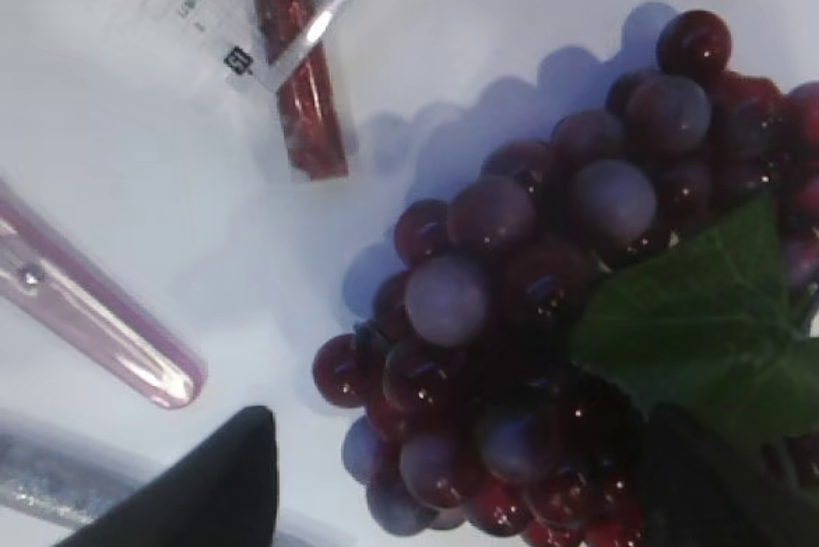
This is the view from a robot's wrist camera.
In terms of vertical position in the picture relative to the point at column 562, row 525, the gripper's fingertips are further up.
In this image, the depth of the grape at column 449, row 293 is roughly 13.1 cm.
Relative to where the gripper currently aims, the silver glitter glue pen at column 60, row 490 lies 10.3 cm left and 4.4 cm down.
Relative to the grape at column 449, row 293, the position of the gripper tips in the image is lower.
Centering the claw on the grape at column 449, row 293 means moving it 0.2 cm left and 2.2 cm up.
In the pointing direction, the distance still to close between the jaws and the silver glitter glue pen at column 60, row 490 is 4.6 cm.
